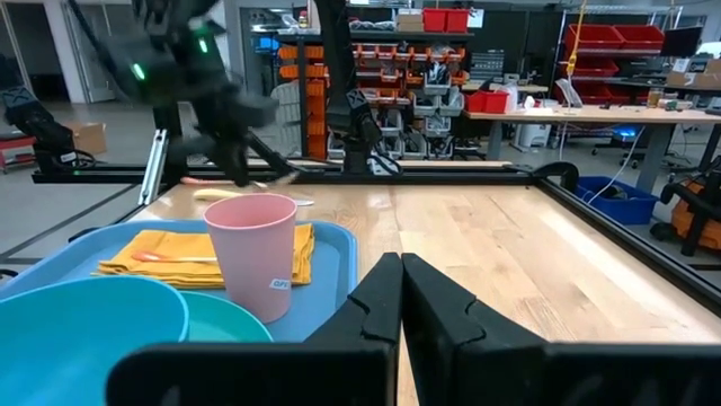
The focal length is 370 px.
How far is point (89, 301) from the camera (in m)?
0.255
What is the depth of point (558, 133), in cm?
353.1
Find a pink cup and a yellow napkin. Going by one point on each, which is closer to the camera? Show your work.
Pink cup: pixel (256, 244), depth ≈ 29.3 cm
Yellow napkin: pixel (188, 275), depth ≈ 38.3 cm
Compare the depths: 29.3 < 38.3
Closer: pink cup
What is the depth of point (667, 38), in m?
3.343
